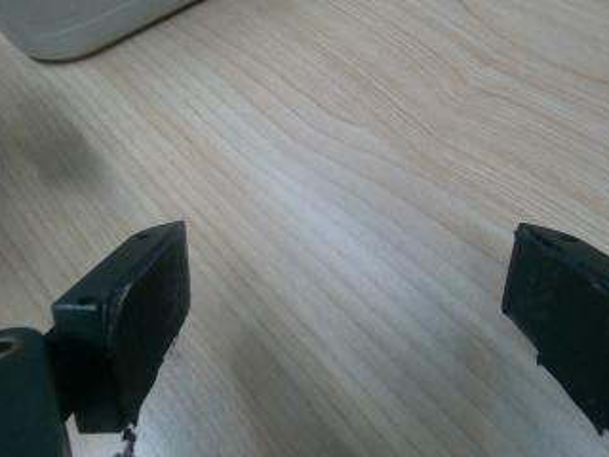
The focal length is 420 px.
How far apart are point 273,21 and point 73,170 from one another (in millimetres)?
114

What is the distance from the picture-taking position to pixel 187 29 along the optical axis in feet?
0.66

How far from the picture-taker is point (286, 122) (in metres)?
0.16

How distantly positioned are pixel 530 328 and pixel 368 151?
85 millimetres

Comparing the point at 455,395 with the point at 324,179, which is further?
the point at 324,179

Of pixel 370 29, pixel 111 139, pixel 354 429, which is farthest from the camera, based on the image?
pixel 370 29

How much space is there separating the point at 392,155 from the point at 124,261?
105 mm

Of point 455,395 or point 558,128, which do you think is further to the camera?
point 558,128

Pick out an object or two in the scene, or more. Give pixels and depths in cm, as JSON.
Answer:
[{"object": "bin", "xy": [82, 23], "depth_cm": 18.0}]

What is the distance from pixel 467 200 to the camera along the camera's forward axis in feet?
0.45

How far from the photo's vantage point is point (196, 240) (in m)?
0.14

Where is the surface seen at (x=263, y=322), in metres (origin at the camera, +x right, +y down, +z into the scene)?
(-0.012, 0.027, 0.120)

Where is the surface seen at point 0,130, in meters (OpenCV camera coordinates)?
(-0.126, -0.041, 0.171)

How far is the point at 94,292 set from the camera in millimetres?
62

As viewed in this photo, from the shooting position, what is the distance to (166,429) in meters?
0.11

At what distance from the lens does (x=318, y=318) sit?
119 mm

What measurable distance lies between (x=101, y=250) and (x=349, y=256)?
8.1cm

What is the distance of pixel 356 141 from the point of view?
15.4 cm
